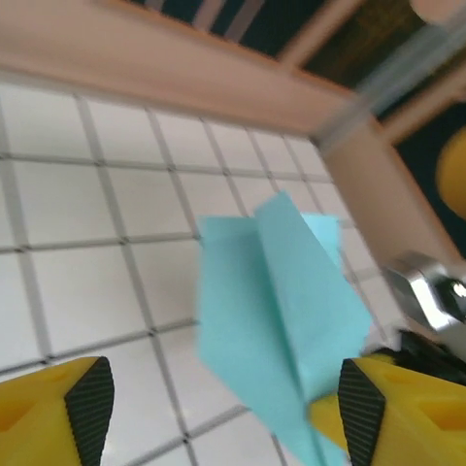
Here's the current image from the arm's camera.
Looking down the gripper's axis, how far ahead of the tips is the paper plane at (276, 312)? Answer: 0.136 m.
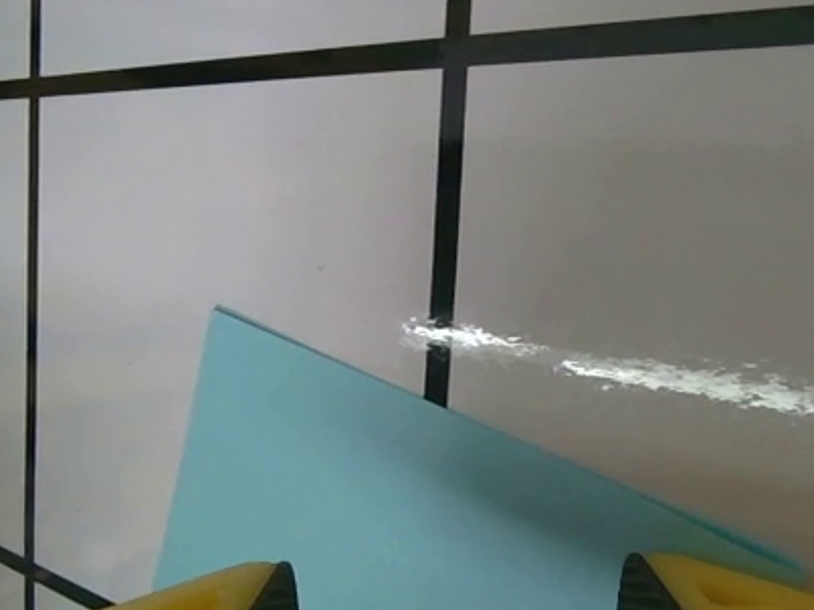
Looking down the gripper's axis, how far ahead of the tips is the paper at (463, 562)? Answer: 0.013 m.
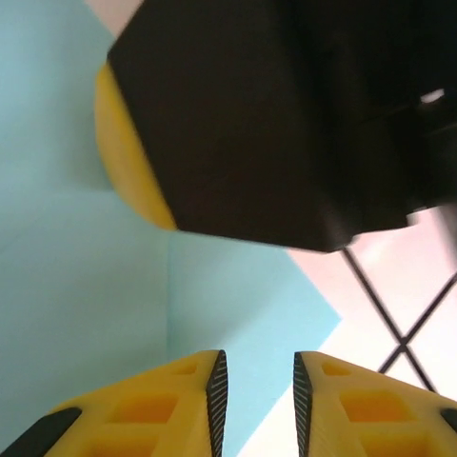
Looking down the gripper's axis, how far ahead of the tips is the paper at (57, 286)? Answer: 0.015 m.
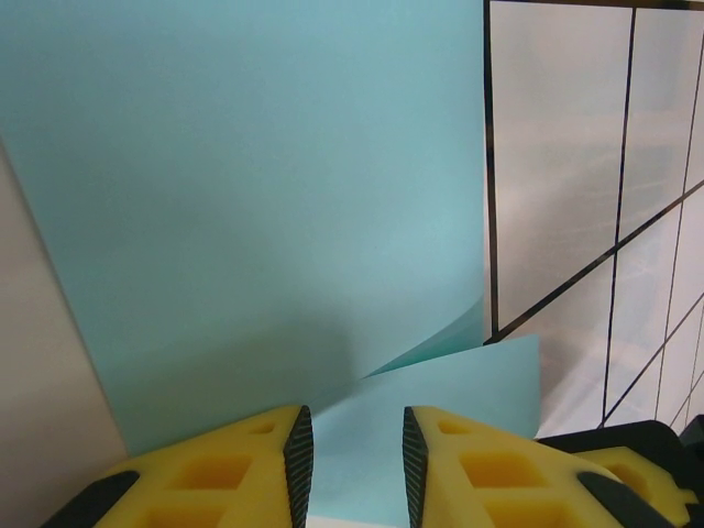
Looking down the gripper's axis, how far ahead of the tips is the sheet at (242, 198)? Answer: 0.005 m.
